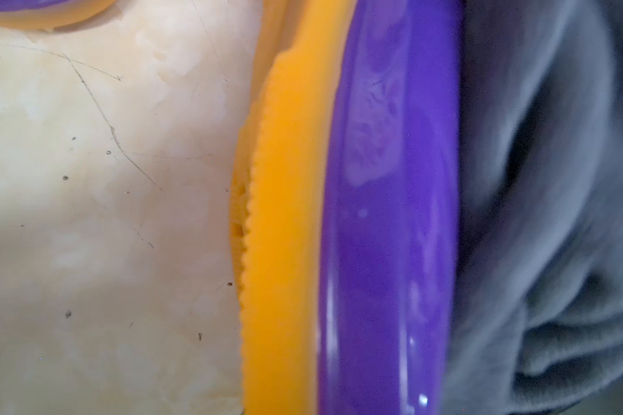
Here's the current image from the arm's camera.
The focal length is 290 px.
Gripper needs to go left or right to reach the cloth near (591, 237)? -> Right.
